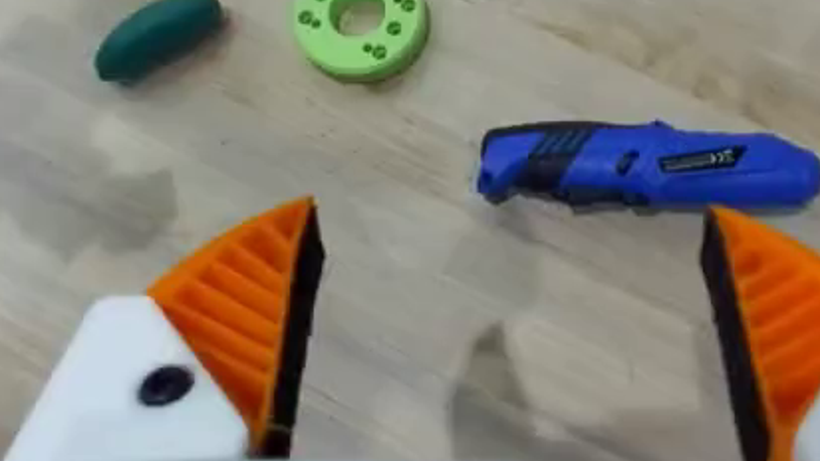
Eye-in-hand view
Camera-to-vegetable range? 477 millimetres
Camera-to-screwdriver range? 422 millimetres
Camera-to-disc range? 499 millimetres
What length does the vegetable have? 92 millimetres
